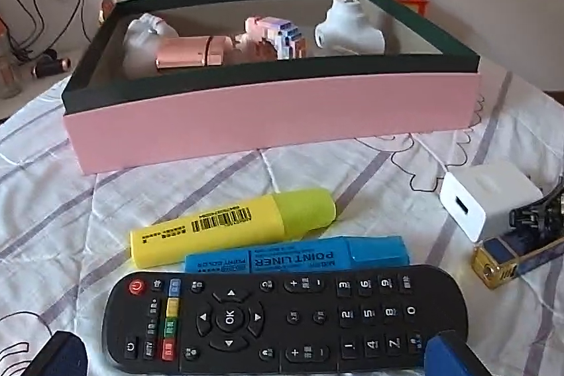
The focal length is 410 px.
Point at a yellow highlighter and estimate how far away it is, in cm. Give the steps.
Location: (270, 218)
Endpoints: (131, 246), (334, 206)
Size in pixels = sqrt((334 - 131)^2 + (246 - 206)^2) = 207 px
True size: about 10.2 cm
Depth = focal length * true size / size in pixels = 410 * 10.2 / 207 = 20.2 cm
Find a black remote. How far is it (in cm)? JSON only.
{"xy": [333, 319], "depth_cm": 15.3}
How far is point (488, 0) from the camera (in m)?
1.343
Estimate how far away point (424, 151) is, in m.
0.253
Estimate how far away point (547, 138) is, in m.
0.259
